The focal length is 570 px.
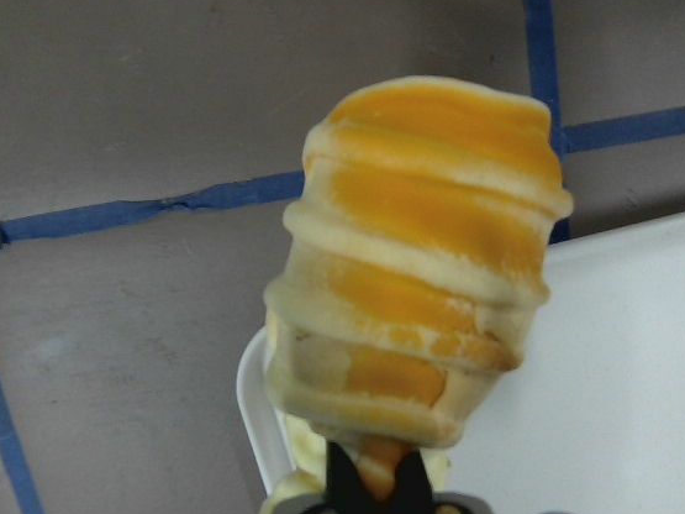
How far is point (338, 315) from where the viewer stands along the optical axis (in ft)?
0.418

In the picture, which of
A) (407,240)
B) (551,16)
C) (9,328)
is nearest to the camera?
(407,240)

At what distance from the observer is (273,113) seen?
8.32 inches

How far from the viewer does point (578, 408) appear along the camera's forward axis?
23.9cm

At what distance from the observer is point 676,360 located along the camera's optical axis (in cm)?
23.5

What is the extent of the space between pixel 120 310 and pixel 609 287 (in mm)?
195

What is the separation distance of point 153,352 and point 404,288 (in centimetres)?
14.3

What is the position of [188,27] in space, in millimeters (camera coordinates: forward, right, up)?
(204, -55, 82)

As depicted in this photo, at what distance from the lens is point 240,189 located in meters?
0.218

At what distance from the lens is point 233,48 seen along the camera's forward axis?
20.6 centimetres

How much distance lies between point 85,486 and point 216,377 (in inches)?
3.09

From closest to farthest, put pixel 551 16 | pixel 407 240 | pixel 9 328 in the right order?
pixel 407 240 → pixel 551 16 → pixel 9 328

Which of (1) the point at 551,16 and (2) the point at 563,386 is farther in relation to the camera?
(2) the point at 563,386

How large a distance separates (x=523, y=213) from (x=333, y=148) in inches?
1.83

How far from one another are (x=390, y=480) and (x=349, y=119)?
84 millimetres

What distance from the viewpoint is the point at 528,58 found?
209mm

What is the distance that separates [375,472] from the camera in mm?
128

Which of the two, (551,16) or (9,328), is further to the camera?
(9,328)

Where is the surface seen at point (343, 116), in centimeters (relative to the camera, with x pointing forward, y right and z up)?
(13.8, 0.0, 3.4)

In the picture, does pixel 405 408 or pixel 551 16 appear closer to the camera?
pixel 405 408

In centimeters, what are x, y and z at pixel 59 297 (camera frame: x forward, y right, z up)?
(22.6, -11.3, -1.6)

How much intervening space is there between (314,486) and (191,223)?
118 millimetres

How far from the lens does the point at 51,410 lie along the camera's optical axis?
0.237 meters
